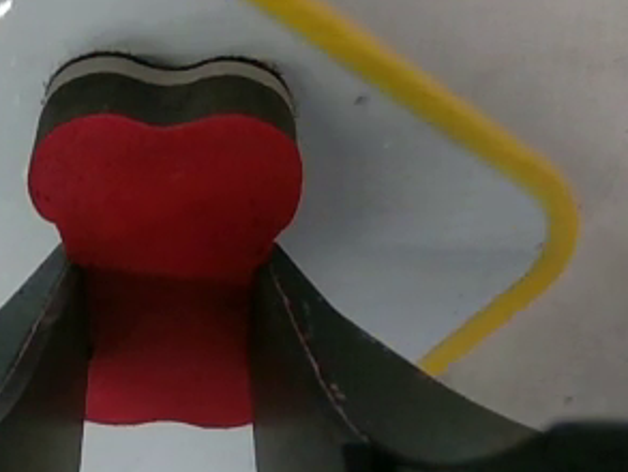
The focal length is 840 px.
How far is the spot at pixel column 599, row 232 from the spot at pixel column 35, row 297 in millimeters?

Roughly 117 mm

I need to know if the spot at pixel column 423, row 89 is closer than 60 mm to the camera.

No

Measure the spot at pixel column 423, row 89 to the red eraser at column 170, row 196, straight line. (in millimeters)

Roughly 48 mm

